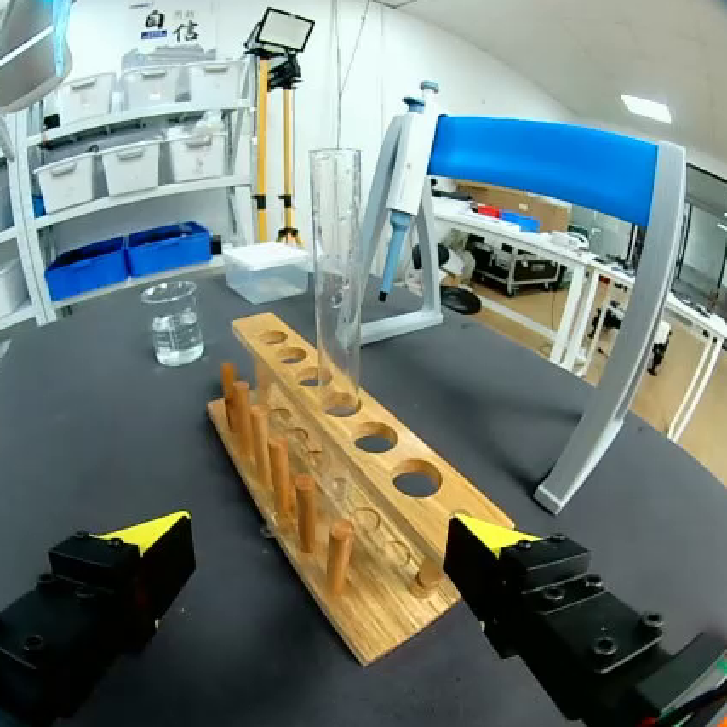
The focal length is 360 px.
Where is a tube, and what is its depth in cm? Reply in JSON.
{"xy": [336, 166], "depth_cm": 11.4}
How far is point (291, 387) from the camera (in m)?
0.202
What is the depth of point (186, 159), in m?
1.319
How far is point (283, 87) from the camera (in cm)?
142.9
